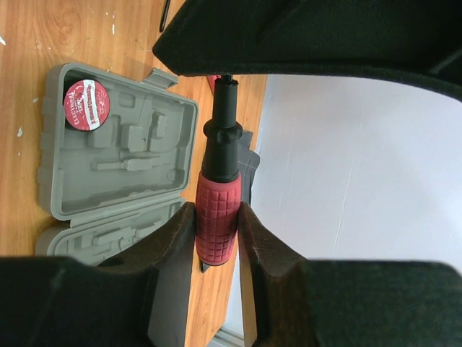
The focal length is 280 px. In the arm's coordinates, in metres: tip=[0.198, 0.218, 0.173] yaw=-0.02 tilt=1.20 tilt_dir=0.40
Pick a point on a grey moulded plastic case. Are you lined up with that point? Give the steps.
Grey moulded plastic case: pixel (112, 180)
Where the gripper would land if lowered straight down: (20, 159)
Offset right in the picture ≈ 0.072 m
Offset up in the picture ≈ -0.053 m
Picture right, in the arm's axes = (cos(yaw), sin(yaw)) = (cos(-0.02), sin(-0.02)) = (1.000, -0.020)
Picture up, in the arm's axes = (-sin(yaw), cos(yaw)) = (0.020, 1.000)
Move = offset right * picture right + offset up * picture up = 0.072 * (1.000, -0.020) + (-0.053) * (0.020, 1.000) = (0.071, -0.054) m
Target = tip + move = (0.198, 0.218) + (0.071, -0.054) = (0.269, 0.164) m
Distance to move = sqrt(0.071^2 + (-0.054)^2) = 0.089 m
Lined up (within 0.02 m)? 0.089 >= 0.02, so no
